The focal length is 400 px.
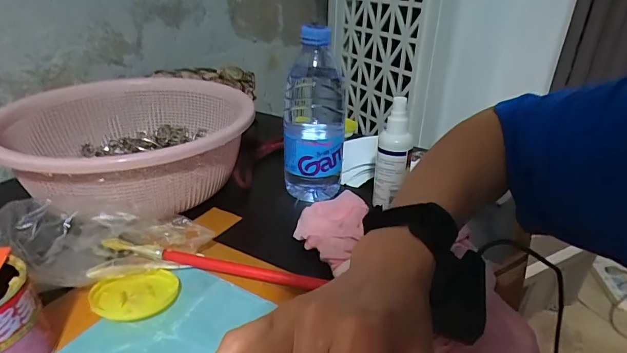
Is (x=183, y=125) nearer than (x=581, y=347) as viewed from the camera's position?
Yes

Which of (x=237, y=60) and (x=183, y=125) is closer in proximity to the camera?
(x=183, y=125)

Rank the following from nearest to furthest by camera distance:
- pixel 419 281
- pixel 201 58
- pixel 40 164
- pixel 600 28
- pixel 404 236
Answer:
pixel 419 281 < pixel 404 236 < pixel 40 164 < pixel 600 28 < pixel 201 58

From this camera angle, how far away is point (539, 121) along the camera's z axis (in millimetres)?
315

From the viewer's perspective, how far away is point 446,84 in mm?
684

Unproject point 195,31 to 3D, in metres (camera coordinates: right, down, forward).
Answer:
(-0.218, -0.269, 0.734)

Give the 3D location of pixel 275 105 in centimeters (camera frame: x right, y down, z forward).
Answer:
(-9.6, -17.7, 99.5)

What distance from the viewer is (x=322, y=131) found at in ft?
1.608

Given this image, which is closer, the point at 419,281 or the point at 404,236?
the point at 419,281

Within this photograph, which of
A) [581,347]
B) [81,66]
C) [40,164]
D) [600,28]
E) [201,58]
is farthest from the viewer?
[581,347]

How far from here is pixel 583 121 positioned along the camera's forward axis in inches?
11.58

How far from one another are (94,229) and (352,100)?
754 mm

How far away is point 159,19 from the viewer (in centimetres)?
65.3

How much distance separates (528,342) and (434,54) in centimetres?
45.2

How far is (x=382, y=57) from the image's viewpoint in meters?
0.815

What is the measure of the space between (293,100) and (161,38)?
0.362 metres

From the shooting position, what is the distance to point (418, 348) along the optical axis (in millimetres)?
206

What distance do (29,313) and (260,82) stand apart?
76.7 centimetres

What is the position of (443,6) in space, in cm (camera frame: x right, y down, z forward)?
(19.6, -25.5, 59.7)

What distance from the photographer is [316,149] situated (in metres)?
0.449

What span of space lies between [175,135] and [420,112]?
470mm

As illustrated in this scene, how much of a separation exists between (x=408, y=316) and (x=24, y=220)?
318 millimetres

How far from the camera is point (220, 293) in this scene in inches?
13.60
